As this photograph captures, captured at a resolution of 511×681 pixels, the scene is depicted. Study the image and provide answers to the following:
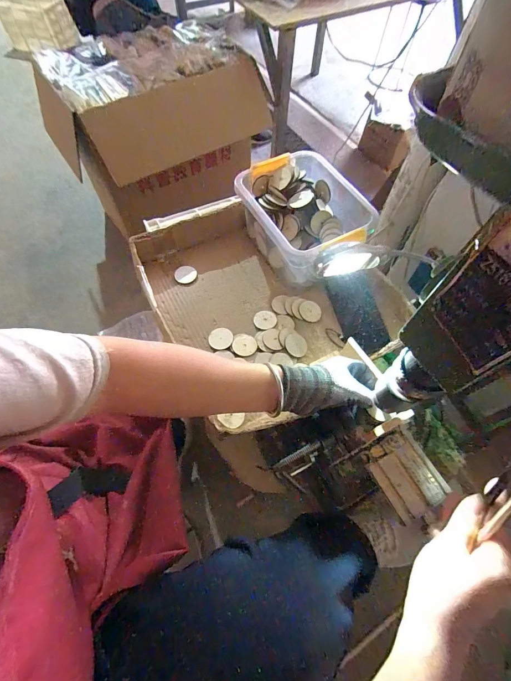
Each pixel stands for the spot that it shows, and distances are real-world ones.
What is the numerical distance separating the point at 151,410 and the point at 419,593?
0.995ft

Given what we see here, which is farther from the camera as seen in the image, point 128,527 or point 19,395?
point 128,527

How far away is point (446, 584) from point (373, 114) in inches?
79.88

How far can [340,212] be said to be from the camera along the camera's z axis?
24.35 inches

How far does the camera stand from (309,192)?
59.6 centimetres

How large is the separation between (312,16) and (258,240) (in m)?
1.038

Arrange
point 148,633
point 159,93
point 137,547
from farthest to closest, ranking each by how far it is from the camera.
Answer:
point 159,93 → point 137,547 → point 148,633

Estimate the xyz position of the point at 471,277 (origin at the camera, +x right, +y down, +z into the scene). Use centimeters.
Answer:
(14.5, -4.2, 21.4)

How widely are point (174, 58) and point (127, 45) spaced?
0.203 m

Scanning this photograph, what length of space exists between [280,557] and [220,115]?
1298 millimetres

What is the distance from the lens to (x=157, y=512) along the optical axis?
1.459 ft

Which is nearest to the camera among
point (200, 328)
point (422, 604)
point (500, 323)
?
point (500, 323)

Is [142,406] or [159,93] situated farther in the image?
[159,93]

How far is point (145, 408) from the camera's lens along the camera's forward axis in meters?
0.334

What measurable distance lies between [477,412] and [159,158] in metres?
1.294

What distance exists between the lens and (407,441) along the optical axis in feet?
1.613

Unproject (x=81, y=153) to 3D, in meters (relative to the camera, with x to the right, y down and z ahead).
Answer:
(-0.644, -0.682, 1.170)

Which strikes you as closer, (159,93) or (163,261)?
(163,261)

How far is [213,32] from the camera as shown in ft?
4.020

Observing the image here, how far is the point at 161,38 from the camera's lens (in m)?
1.168

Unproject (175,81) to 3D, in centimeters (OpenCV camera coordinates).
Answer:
(-26.1, -83.7, 104.9)

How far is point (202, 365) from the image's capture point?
34.0 cm

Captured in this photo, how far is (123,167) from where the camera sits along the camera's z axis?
3.998 ft
